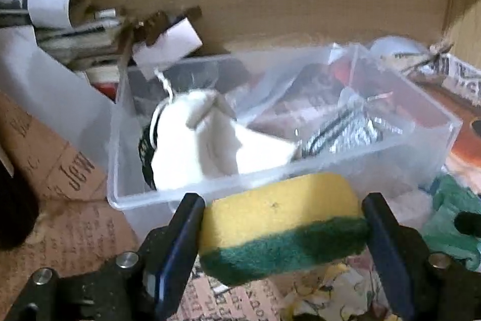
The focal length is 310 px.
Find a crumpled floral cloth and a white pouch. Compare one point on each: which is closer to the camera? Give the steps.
Crumpled floral cloth: at (350, 320), depth ≈ 14.2 cm
White pouch: at (204, 143), depth ≈ 17.6 cm
Compare the depths: 14.2 < 17.6
Closer: crumpled floral cloth
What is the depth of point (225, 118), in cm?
21.4
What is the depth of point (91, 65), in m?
0.247
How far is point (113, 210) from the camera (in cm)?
21.8
